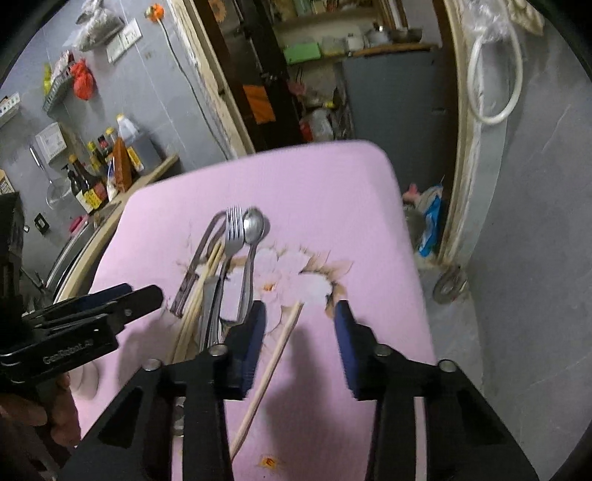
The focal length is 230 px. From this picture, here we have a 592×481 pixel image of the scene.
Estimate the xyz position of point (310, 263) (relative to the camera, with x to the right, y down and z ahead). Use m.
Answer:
(0.011, 0.012, 0.194)

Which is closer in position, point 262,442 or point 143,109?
point 262,442

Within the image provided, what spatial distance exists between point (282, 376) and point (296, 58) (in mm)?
1789

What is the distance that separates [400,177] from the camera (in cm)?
100.5

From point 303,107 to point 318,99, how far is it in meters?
0.22

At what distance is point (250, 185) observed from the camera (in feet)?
1.01

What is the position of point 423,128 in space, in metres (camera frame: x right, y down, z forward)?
(0.557, -0.535, 0.790)

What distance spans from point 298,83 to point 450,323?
6.185ft

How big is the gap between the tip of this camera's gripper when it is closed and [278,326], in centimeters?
4.2

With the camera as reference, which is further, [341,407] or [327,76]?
[327,76]

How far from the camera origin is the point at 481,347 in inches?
24.26

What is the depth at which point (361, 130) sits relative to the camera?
0.86 metres

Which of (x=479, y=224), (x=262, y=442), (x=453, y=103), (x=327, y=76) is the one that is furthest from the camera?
(x=327, y=76)

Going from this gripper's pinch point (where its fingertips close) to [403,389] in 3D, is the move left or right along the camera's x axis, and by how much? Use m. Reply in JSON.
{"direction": "right", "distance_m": 0.033}

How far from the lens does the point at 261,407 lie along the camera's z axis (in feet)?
0.39

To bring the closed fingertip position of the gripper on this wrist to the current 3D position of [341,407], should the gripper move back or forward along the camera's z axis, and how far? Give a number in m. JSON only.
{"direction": "back", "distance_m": 0.020}

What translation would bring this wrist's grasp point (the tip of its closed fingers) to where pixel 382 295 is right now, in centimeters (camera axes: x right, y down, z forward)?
(5.9, -0.4, 2.3)

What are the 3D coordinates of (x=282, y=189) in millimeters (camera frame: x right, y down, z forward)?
(-19, -75, 279)

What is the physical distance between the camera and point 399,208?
0.681ft

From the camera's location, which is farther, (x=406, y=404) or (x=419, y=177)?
(x=419, y=177)

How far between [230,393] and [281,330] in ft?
0.31

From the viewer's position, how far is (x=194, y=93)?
50.4cm

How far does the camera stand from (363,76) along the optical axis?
26.51 inches

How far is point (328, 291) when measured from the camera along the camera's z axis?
0.17 m

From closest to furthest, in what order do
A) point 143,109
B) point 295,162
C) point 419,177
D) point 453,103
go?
point 295,162
point 453,103
point 143,109
point 419,177

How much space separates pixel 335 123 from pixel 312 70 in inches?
21.76

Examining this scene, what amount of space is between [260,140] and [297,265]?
0.68 meters
